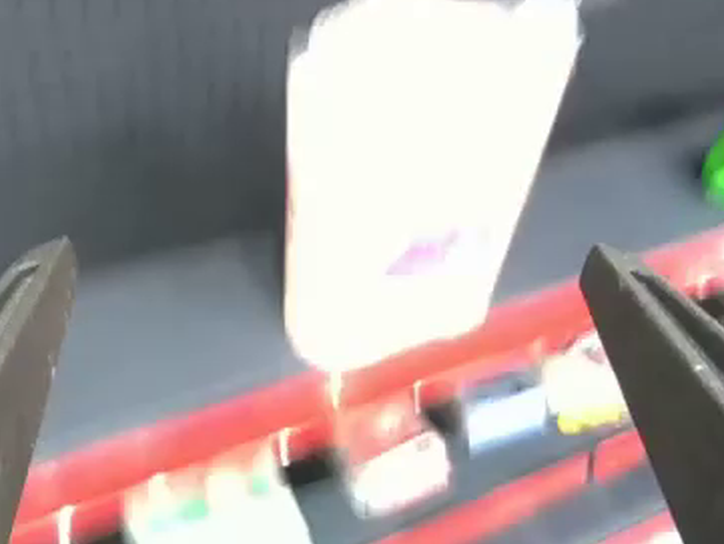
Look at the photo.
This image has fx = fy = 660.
- At what distance from the camera does pixel column 482, row 49 appear?
A. 0.703 meters
B. 1.438 meters
C. 2.941 meters
D. 0.344 meters
- D
- How much distance separates the camera from the white tissue pack at column 424, row 161?
A. 0.198 meters
B. 0.361 meters
C. 0.060 meters
D. 0.109 meters
- B
- Depth estimate for pixel column 592, row 512, please.
A. 0.218 meters
B. 0.456 meters
C. 0.956 meters
- C
- i need the depth for pixel column 195, row 177
A. 2.519 meters
B. 0.566 meters
C. 1.194 meters
D. 5.311 meters
- B
